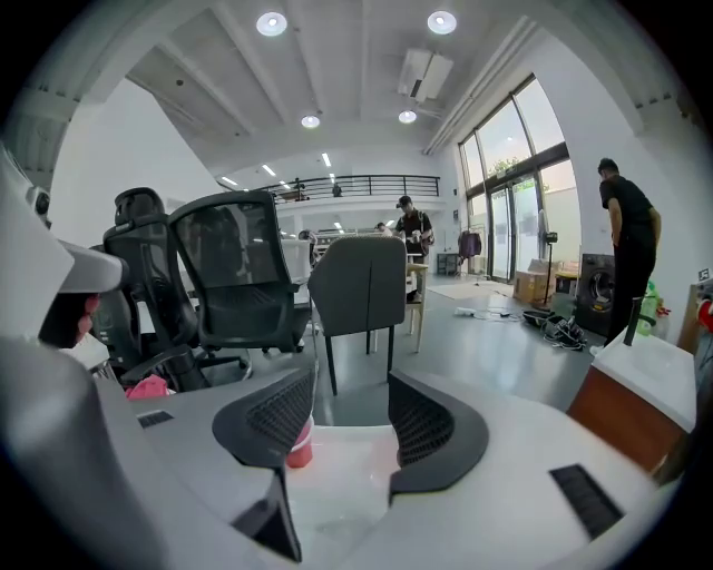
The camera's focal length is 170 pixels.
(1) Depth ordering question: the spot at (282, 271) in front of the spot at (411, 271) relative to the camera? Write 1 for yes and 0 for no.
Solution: 1
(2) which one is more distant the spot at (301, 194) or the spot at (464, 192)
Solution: The spot at (301, 194)
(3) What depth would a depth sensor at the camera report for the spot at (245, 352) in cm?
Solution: Approximately 108 cm
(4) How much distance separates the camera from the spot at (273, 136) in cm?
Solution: Approximately 375 cm
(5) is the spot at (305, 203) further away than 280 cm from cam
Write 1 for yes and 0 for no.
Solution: 1
